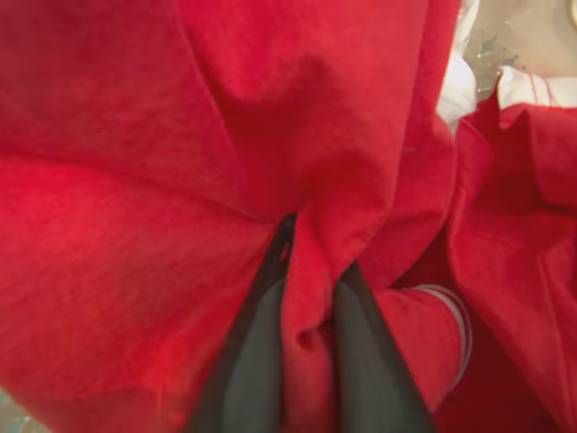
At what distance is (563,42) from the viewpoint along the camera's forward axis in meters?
0.10

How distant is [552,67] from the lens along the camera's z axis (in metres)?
0.11

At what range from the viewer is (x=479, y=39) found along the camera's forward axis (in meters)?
0.12

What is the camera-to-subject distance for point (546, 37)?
0.350ft

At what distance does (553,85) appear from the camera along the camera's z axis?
0.341ft

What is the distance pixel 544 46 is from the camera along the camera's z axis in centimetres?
10.9
